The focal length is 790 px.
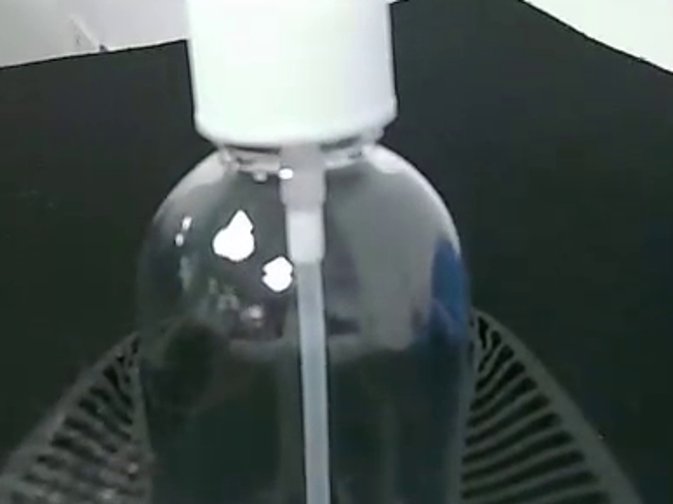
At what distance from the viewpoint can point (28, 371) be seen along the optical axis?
186 millimetres

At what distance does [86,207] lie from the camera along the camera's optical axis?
0.23m

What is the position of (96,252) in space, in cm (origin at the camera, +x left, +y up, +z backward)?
(6.6, 0.0, -21.9)

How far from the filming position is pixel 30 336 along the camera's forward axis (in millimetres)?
194

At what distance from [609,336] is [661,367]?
1.6cm

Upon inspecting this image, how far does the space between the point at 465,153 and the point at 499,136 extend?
0.065 feet

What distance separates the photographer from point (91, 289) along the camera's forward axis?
0.680 feet

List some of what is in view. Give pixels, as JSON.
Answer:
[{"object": "bottle", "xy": [299, 336]}]

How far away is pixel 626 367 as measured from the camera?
0.22 m

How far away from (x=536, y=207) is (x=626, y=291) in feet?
0.15

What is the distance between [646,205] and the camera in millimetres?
280

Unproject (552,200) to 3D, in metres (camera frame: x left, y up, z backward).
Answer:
(-0.077, 0.018, -0.279)

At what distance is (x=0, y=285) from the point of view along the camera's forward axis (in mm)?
207

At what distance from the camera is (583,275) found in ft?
0.81

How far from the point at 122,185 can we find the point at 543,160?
0.512 feet
